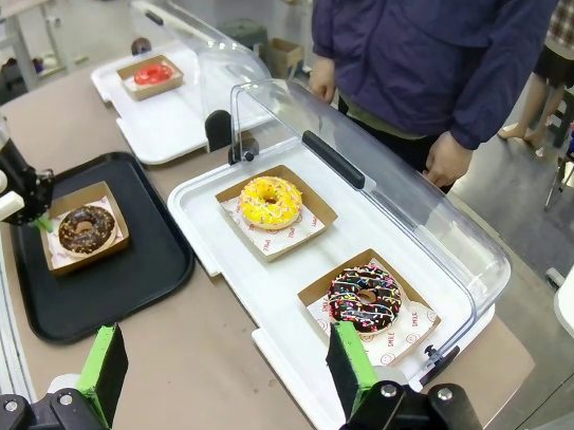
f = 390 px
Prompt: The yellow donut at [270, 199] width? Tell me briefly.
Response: 9.1 centimeters, roughly.

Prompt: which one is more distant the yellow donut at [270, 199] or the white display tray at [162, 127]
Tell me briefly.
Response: Looks like the white display tray.

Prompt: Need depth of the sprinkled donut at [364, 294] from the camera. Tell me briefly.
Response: Depth: 45.7 centimeters.

